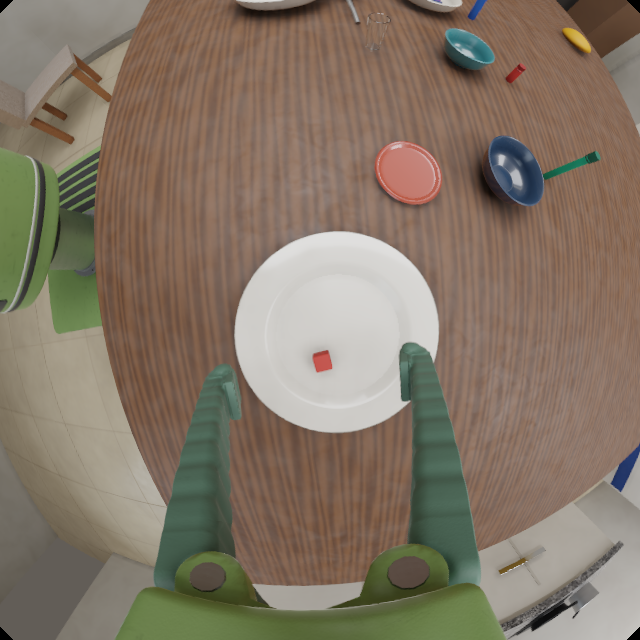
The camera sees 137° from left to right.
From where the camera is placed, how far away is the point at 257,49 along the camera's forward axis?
27.5 cm

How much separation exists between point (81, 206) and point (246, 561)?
1.059m

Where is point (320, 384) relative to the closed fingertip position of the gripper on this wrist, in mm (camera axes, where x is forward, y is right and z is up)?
(115, 2, -36)

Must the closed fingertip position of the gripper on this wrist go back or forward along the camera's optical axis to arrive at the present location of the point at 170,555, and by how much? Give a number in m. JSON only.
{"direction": "back", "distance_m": 0.185}

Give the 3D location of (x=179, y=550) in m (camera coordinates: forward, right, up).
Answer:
(0.047, -0.039, -0.063)

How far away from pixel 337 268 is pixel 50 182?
1.923ft

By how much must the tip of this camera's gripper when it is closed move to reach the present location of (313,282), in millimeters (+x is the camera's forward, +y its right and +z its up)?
(97, -6, 95)

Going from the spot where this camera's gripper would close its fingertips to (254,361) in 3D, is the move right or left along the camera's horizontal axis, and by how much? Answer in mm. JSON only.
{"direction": "left", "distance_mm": 81}

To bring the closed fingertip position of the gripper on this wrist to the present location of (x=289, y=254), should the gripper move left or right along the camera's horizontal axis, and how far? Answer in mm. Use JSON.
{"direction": "left", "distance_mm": 34}

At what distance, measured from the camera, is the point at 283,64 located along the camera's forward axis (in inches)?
11.12

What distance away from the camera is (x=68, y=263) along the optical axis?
452mm

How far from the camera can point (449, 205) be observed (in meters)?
0.316

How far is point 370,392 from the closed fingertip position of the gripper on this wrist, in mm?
139

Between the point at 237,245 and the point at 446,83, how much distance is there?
1.431ft

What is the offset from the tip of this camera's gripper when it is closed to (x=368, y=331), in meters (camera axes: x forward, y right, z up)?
(0.106, 0.063, 0.034)

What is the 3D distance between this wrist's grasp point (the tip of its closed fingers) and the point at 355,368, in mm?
123

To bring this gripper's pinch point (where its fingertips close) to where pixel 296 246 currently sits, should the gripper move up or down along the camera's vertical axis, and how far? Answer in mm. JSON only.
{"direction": "up", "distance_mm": 136}

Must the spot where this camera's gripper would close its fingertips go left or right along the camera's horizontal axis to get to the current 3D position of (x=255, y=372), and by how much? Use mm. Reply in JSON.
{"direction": "left", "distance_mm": 80}

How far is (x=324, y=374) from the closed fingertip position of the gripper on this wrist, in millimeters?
116

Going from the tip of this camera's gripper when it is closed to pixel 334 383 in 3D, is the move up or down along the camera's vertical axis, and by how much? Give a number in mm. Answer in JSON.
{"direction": "down", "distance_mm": 35}
